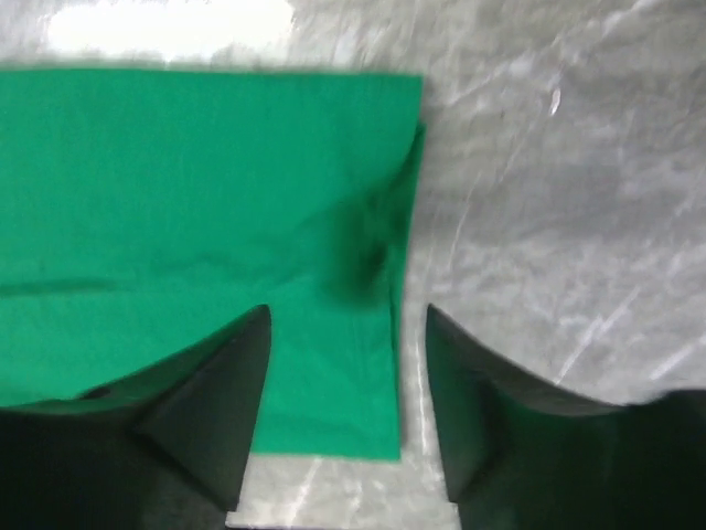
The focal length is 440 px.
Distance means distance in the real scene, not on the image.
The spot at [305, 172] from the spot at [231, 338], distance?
about 10.2 centimetres
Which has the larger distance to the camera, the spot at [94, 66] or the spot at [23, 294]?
the spot at [23, 294]
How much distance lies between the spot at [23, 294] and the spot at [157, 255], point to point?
about 8.4 centimetres
